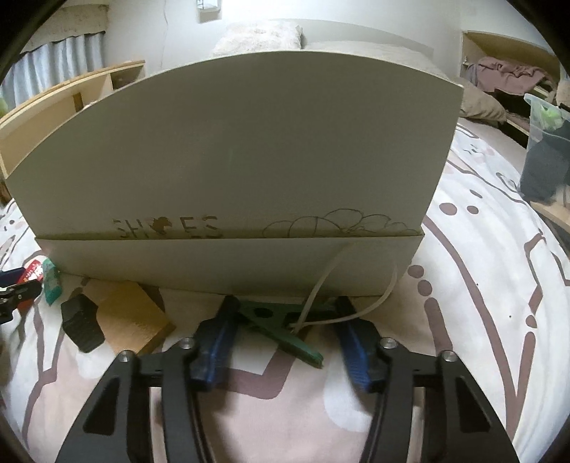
estimated 3D distance, point <408, 338> to point <276, 368>	3 inches
depth of point <276, 368>	4 inches
point <408, 338> distance from lens	4 inches
distance camera to point <349, 206>	3 inches
distant one of point <327, 431>, point <244, 374>	Point <244, 374>
